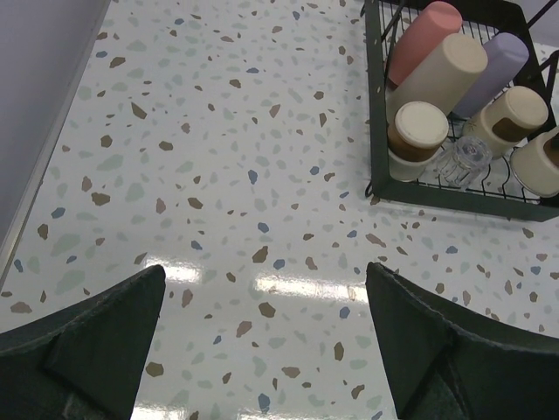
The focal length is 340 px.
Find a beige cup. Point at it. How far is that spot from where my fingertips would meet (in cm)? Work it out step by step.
Where the fingertips would meet: pixel (266, 269), depth ~ 14.8 cm
Beige cup: pixel (517, 114), depth ~ 44.4 cm
Forward = object depth - fingertip depth = 44.4 - 14.8 = 29.6 cm
Right of the fingertips ~ 31.5 cm
Down from the fingertips ~ -15.4 cm
Straight-line distance = sqrt(forward**2 + right**2 + down**2) = sqrt(29.6**2 + 31.5**2 + (-15.4)**2) = 45.9 cm
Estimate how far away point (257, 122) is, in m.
0.496
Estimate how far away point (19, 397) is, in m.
0.065
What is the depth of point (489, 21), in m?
0.639
